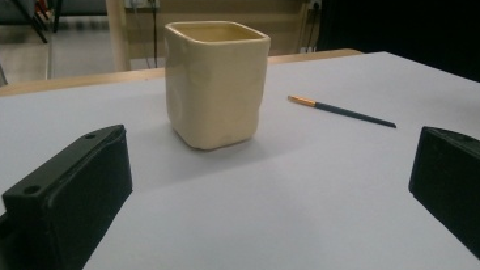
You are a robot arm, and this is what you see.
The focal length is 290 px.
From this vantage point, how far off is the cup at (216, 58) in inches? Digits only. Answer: 9.3
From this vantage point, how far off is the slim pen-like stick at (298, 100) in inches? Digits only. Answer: 16.4
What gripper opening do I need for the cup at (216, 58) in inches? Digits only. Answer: 3.8
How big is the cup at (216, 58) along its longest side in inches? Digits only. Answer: 5.4
